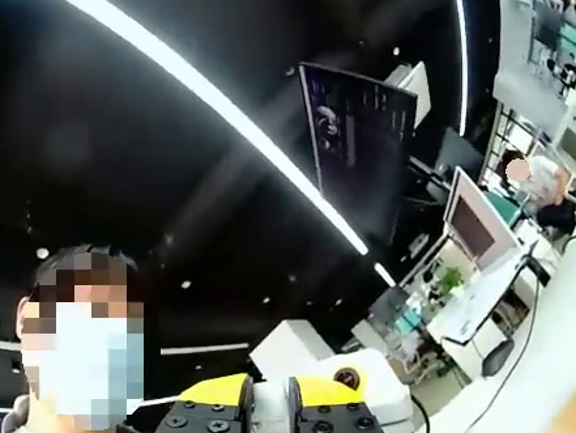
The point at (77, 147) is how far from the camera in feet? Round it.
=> 6
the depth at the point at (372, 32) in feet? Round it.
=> 9
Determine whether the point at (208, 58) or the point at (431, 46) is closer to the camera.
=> point at (208, 58)
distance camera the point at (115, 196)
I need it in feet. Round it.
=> 7
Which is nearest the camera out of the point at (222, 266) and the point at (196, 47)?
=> point at (196, 47)
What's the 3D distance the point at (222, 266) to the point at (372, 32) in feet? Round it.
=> 12
